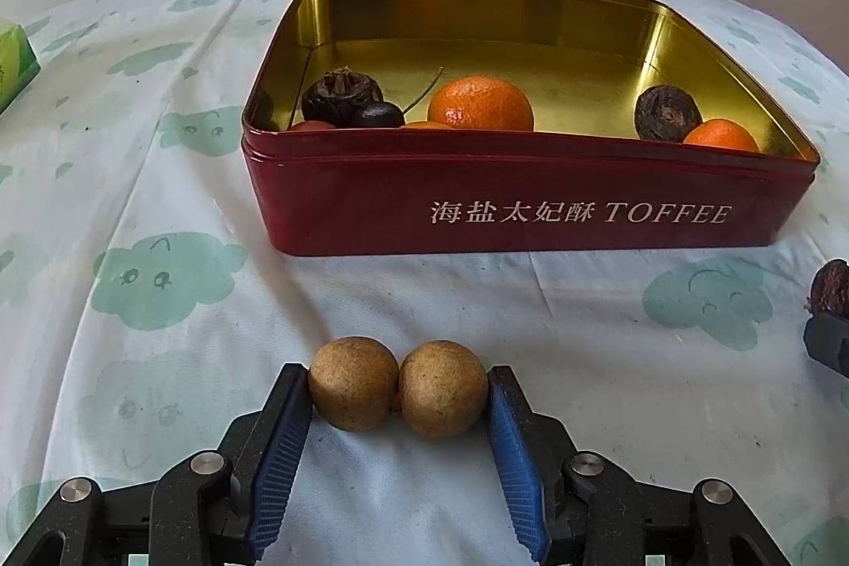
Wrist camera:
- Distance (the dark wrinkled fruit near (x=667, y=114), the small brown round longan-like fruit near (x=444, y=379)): 177 millimetres
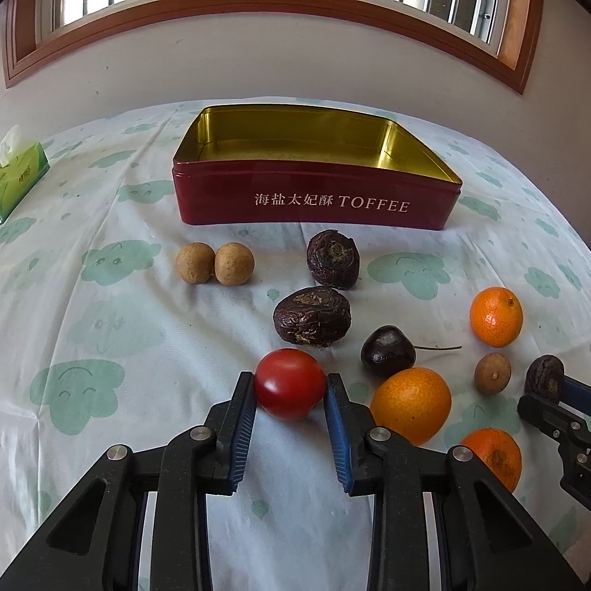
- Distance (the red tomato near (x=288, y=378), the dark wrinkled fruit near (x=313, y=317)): 33 millimetres
